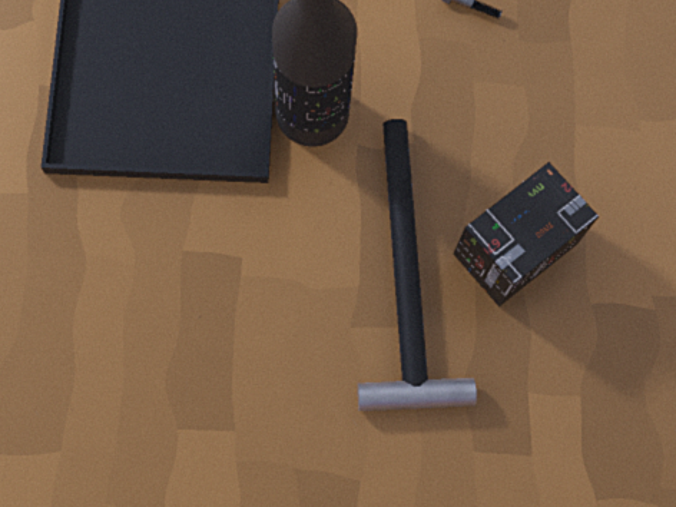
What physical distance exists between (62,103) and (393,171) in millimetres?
351

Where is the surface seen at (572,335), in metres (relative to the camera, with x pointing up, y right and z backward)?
(-0.080, 0.228, -1.185)

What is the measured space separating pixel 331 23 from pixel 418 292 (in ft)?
0.955

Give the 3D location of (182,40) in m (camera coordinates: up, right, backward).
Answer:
(0.225, -0.164, -1.257)

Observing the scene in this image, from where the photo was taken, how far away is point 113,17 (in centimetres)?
126.2

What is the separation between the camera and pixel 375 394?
3.729 ft

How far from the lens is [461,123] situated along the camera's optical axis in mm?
1243

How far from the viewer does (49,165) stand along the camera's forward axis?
119.8 centimetres

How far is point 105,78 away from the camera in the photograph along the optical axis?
124.3 cm

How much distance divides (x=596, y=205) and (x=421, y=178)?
17.7 centimetres

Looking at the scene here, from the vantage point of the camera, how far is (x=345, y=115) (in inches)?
47.31

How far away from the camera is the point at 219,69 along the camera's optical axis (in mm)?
1249

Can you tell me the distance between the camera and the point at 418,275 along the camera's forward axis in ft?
3.864

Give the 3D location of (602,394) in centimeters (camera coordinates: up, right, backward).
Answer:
(-13.5, 25.3, -117.0)

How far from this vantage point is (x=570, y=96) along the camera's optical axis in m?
1.255
